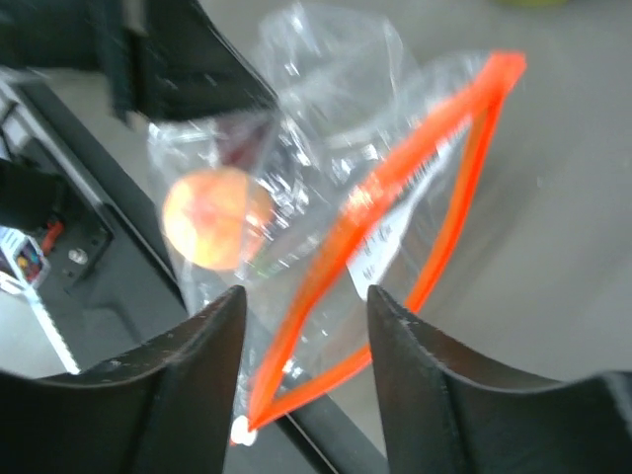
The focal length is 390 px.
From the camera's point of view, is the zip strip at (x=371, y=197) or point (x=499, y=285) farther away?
Point (x=499, y=285)
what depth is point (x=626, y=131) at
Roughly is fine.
Around 22cm
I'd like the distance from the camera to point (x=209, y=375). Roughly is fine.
Around 9cm
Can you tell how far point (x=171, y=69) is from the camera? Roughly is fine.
Around 20cm
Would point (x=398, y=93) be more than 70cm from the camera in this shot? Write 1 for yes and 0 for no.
0
